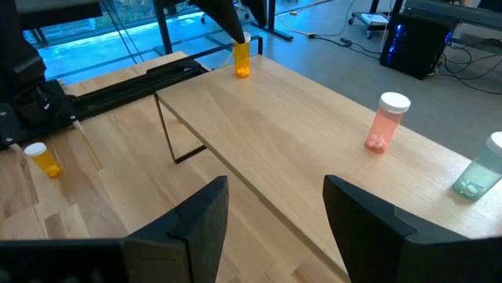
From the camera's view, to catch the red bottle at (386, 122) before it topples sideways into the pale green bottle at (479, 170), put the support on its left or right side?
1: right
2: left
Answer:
1
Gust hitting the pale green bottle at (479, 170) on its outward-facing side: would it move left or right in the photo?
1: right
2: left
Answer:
2
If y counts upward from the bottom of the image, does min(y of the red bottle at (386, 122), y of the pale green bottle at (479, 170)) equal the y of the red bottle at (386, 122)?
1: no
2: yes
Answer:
1
